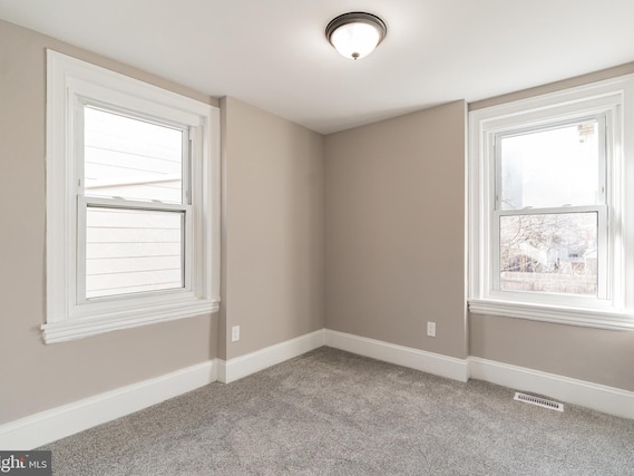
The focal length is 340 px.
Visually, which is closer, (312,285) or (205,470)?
(205,470)

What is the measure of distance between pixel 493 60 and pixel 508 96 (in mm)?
625

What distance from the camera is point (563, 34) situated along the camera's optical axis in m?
1.89

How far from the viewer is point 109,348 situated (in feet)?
7.58

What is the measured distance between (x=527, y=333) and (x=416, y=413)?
110 cm

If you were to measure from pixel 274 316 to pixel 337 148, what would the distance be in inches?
73.6

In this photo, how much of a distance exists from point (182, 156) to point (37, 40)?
3.44 ft

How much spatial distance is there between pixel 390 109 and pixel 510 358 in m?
2.33

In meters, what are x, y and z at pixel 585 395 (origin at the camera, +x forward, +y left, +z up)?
(2.34, -1.89, -1.10)

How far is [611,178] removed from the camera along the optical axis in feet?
7.66

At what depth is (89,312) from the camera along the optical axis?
224 cm

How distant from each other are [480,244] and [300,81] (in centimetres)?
197

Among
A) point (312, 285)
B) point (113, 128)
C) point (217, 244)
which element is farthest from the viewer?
point (312, 285)

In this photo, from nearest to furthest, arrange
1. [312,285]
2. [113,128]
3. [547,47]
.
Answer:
[547,47] < [113,128] < [312,285]

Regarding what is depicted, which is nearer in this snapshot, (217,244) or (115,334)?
(115,334)

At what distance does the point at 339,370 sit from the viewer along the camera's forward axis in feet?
10.1

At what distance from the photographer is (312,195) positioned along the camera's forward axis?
3.72 m

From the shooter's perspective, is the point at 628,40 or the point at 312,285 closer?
the point at 628,40

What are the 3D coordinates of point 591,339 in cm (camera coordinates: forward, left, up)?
(234, -193, -71)

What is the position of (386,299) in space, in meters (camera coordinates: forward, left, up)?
(3.34, -0.68, -0.60)

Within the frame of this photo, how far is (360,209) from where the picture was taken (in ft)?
11.6

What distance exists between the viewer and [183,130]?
111 inches

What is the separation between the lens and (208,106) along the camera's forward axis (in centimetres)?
285
